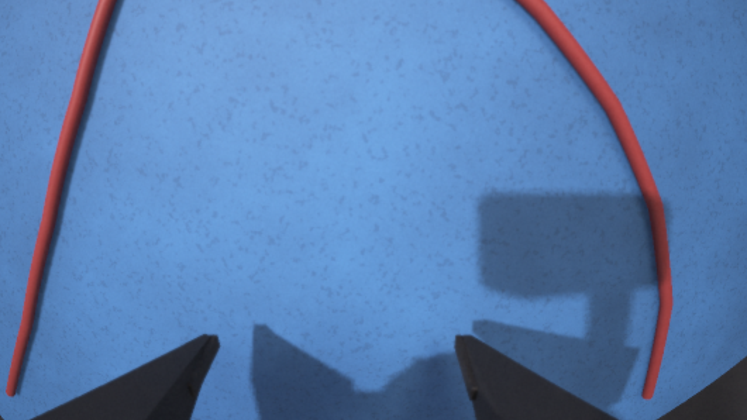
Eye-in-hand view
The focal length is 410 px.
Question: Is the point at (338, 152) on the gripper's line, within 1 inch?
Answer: No.

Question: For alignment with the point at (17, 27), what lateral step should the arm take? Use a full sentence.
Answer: The lateral shift required before the jaws line up with the point at (17, 27) is 11.3 centimetres to the left.

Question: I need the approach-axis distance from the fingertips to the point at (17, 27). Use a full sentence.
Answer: The fingertips would come level with the point at (17, 27) after a forward move of 2.2 centimetres.

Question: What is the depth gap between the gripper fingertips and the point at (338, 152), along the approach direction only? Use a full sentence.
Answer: The approach-axis offset between the TCP and the point at (338, 152) is 2.2 centimetres.

